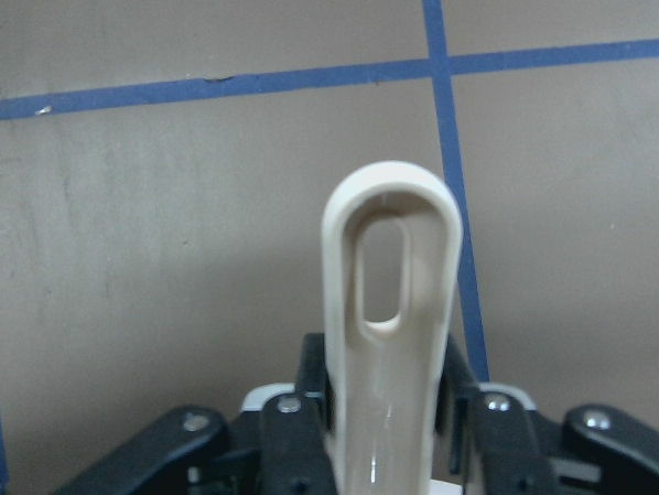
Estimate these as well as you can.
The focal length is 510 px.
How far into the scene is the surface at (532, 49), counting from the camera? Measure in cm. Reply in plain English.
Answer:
26.2 cm or so.
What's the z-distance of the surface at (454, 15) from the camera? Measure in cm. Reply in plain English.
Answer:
About 26.0 cm.
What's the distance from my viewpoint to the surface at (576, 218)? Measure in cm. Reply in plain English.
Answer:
Somewhere near 25.9 cm.
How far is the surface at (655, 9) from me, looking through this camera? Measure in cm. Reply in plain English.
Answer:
That's 26.7 cm.
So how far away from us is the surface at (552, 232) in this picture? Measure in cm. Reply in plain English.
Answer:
Close to 25.8 cm.
